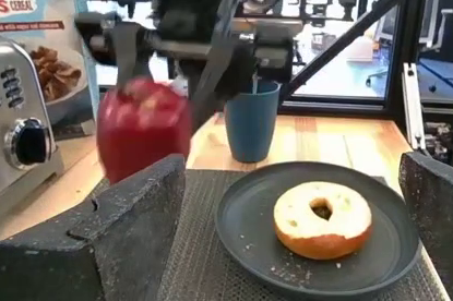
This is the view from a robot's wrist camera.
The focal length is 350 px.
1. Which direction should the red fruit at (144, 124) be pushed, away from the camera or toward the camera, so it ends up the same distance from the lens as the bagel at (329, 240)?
Away from the camera.
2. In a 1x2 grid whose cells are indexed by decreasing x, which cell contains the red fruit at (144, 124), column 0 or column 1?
Column 1.
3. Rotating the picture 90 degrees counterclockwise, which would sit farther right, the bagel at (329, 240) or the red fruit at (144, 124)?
The bagel.
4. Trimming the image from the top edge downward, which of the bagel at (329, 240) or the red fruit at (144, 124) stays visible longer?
The bagel.
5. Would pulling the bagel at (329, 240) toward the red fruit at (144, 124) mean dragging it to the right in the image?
No.
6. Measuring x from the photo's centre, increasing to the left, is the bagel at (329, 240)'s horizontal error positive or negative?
Negative.
